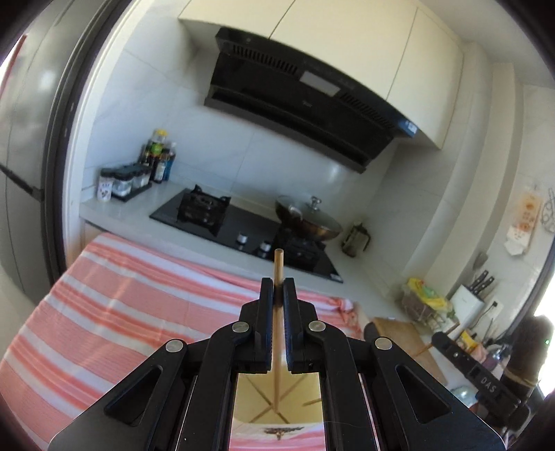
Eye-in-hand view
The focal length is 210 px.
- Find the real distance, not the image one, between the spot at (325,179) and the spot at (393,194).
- About 39.6 cm
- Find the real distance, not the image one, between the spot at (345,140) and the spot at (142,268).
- About 98.3 cm
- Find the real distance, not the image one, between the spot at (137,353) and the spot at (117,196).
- About 57.1 cm
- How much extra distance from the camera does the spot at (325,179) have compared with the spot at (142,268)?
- About 66.0 cm
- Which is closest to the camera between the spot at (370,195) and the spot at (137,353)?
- The spot at (137,353)
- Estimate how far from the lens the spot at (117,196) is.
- About 61.0 cm
